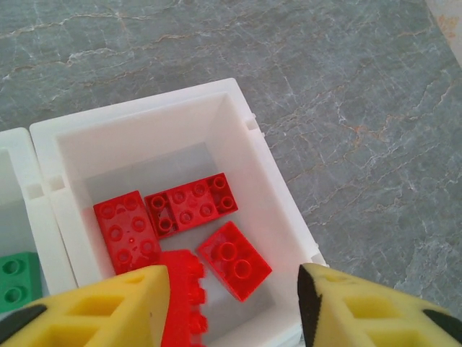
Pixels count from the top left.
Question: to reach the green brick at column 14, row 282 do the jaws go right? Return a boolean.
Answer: false

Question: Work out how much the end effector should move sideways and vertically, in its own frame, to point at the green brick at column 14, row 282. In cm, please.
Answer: left: 12.8cm, down: 5.8cm

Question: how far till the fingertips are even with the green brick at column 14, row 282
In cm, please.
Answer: around 5.1cm

